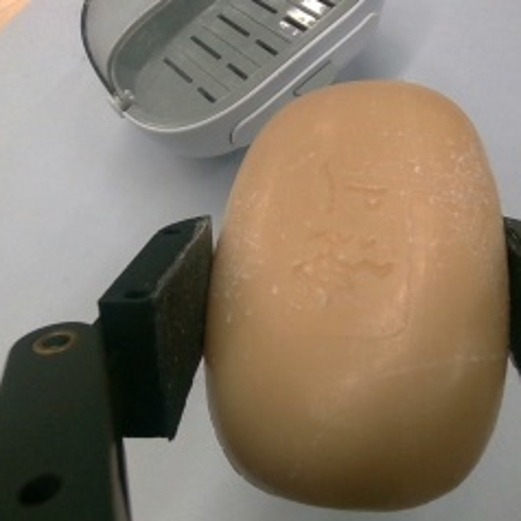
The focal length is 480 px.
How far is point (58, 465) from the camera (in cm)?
5.1
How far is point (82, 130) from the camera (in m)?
0.24
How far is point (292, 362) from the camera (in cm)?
7.8
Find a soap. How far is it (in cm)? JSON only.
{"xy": [360, 303], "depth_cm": 7.9}
